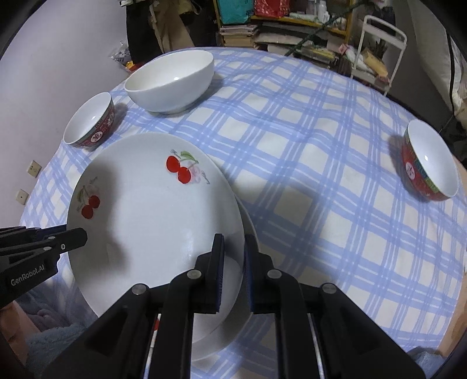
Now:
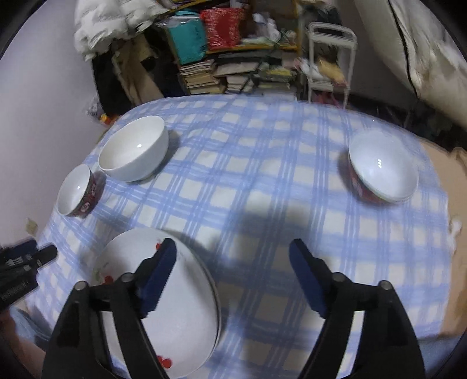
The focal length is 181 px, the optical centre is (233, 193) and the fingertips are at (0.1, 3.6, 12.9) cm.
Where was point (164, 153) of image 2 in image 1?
[204, 90]
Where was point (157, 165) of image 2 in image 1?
[193, 100]
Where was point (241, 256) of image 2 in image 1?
[289, 214]
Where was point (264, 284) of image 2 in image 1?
[309, 251]
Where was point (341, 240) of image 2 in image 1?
[387, 222]
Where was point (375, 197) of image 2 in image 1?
[426, 184]
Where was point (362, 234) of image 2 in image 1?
[405, 221]
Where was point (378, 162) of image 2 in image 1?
[425, 157]
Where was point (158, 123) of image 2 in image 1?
[203, 57]
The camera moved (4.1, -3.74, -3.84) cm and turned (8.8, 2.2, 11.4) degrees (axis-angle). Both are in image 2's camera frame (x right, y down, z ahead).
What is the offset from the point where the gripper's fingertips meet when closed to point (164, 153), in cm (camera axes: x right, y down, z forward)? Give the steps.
Same point in image 1: (204, 90)
Lens distortion: too large to triangulate
Estimated depth ≈ 27.2 cm
Right of the camera ≈ -11.1 cm
Down from the camera ≈ -6.5 cm
From the fingertips = (right, down, depth) - fingertips = (-11.1, -6.5, 27.2) - (0.1, 3.6, 12.9) = (-11.2, -10.1, 14.3) cm
Between the fingers? no
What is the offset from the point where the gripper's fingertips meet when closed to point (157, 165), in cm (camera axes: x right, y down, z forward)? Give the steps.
Same point in image 1: (193, 100)
Lens distortion: too large to triangulate
Estimated depth ≈ 27.0 cm
Right of the camera ≈ -12.1 cm
Down from the camera ≈ -4.5 cm
From the fingertips = (right, down, depth) - fingertips = (-12.1, -4.5, 27.0) - (0.1, 3.6, 12.9) = (-12.2, -8.1, 14.1) cm
Between the fingers? no
